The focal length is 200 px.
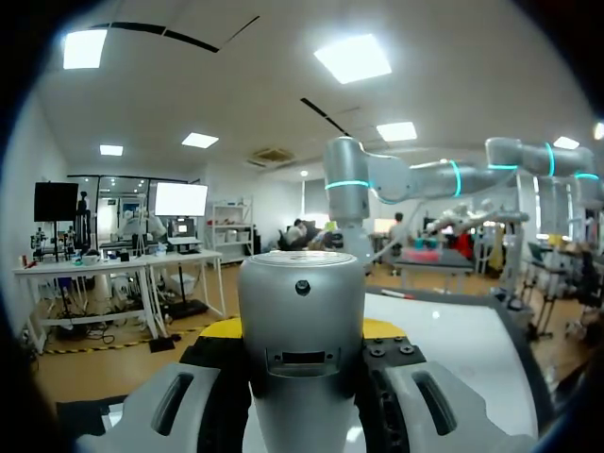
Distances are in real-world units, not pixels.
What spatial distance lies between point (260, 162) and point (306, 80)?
125.18 inches

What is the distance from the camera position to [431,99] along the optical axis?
1.731 meters

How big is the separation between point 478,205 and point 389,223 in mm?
2443

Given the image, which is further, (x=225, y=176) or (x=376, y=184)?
(x=225, y=176)

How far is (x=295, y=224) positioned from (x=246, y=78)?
4.391m

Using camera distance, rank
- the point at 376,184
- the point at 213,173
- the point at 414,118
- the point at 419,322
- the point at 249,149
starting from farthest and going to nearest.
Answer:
the point at 213,173 > the point at 249,149 > the point at 414,118 > the point at 419,322 > the point at 376,184

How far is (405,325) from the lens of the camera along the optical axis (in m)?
0.480

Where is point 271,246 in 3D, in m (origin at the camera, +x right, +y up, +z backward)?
(-1.053, -0.397, -5.896)

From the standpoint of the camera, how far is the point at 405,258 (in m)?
1.617

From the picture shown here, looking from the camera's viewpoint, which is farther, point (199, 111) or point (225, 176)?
point (225, 176)

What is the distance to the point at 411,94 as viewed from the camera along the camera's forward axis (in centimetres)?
175.9

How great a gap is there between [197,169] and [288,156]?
2.539 metres

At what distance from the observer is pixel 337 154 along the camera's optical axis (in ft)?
1.340

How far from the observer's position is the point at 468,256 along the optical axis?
10.379 feet

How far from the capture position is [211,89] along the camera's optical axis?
1.730 metres

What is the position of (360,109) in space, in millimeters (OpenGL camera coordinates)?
(758, 1728, -2339)

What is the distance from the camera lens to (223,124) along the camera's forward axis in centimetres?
267.1

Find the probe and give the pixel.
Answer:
(302,350)
